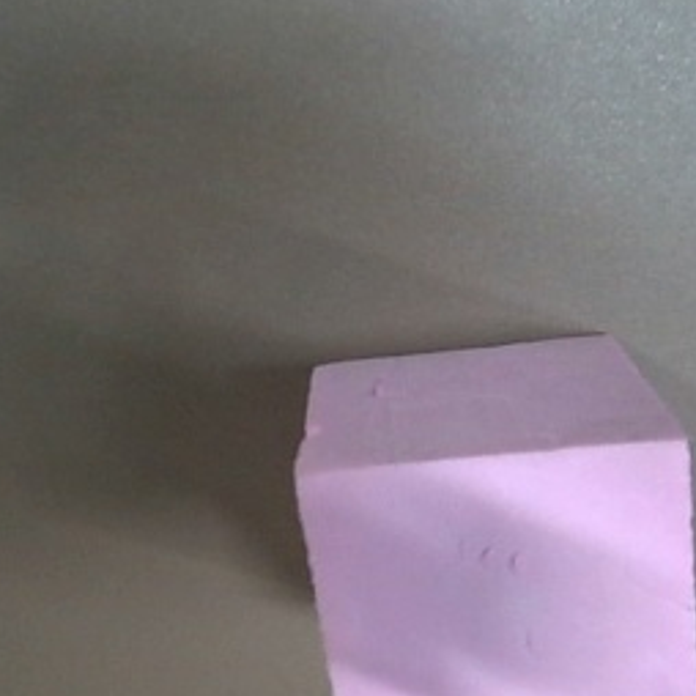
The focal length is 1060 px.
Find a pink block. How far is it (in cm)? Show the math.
Position in the image: (491, 494)
Endpoints: (314, 567), (691, 535)
Span in pixels = sqrt((691 - 314)^2 + (567 - 535)^2) = 378 px
Physical span: about 6.1 cm
Depth = focal length * physical span / span in pixels = 1060 * 6.1 / 378 = 17.1 cm
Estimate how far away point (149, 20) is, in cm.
20.7
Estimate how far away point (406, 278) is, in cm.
22.0
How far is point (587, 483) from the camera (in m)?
0.168
